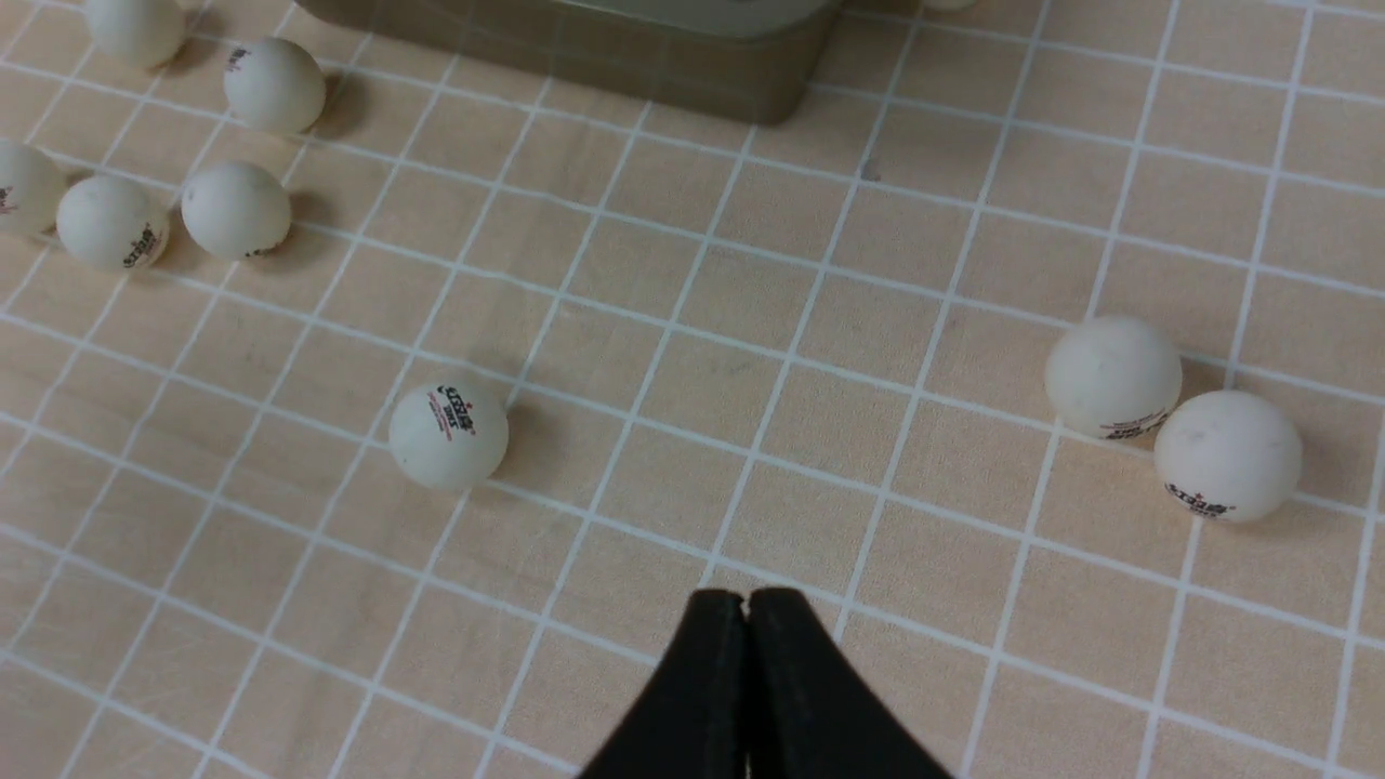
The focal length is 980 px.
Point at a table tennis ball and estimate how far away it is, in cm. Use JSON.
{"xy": [1228, 445], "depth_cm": 28.3}
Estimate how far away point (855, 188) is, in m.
0.380
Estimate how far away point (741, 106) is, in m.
0.381
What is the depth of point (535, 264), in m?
0.391
